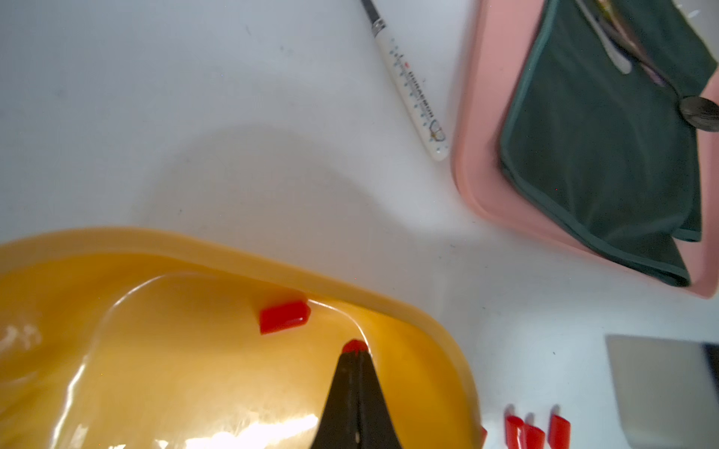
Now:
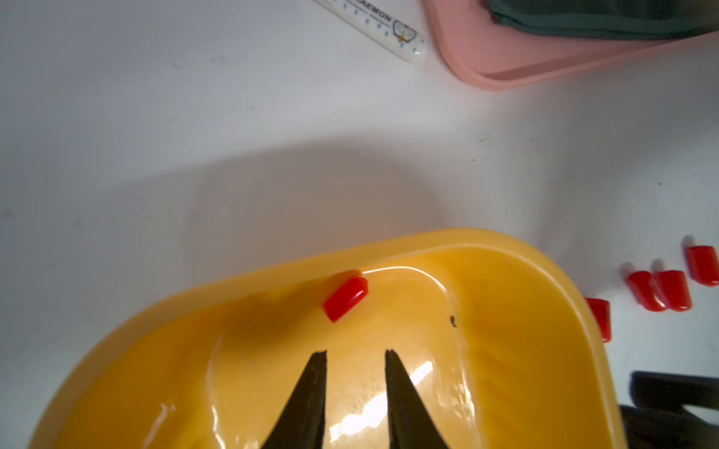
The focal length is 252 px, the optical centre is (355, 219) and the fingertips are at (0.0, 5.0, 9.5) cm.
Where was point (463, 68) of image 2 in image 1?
[465, 186]
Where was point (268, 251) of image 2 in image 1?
[234, 232]
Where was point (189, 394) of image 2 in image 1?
[66, 331]
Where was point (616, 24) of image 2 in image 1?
[570, 221]
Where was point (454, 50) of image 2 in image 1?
[465, 169]
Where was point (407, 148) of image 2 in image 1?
[395, 218]
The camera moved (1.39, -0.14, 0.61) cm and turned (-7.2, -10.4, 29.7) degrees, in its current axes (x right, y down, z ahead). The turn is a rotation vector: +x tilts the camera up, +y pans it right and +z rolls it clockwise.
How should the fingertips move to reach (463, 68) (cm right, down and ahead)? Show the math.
Same point in image 1: (465, 186)
Lens distortion: small
Without the rotation = (465, 186) rotated by (7.2, 10.4, -29.7) degrees = (483, 79)
Shift in x = 483 - 463 = 20 px
Pixels from centre = 483 - 355 = 128 px
Depth = (focal length * move right - pixels from centre * move ahead) / shift = (252 * 1.39 - 128 * 0.61) / 20 = (350.28 - 78.08) / 20 = 272.2 / 20 = 13.6 cm
Right of the camera ≈ 5.8 cm
Down from the camera ≈ -7.7 cm
From the fingertips = (right, down, depth) - fingertips = (5.8, -7.7, 13.6) - (0.0, 5.0, 9.5) = (5.8, -12.7, 4.1) cm
Would the fingertips close on that exact spot? no
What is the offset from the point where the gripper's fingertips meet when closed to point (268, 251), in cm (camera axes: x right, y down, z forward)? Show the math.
Same point in image 1: (234, 232)
Lens distortion: small
Without the rotation = (234, 232) rotated by (7.2, 10.4, -29.7) degrees = (298, 245)
Shift in x = 298 - 268 = 30 px
Pixels from centre = 298 - 355 = -57 px
Depth = (focal length * move right - pixels from centre * move ahead) / shift = (252 * 1.39 - (-57) * 0.61) / 30 = (350.28 - (-34.77)) / 30 = 385.05 / 30 = 12.8 cm
Right of the camera = (x - centre x) * depth / focal length = (268 - 355) * 12.8 / 252 = -4.4 cm
Down from the camera = (y - centre y) * depth / focal length = (251 - 219) * 12.8 / 252 = 1.6 cm
From the fingertips = (right, down, depth) - fingertips = (-4.4, 1.6, 12.8) - (0.0, 5.0, 9.5) = (-4.4, -3.4, 3.3) cm
Would the fingertips close on that exact spot? no
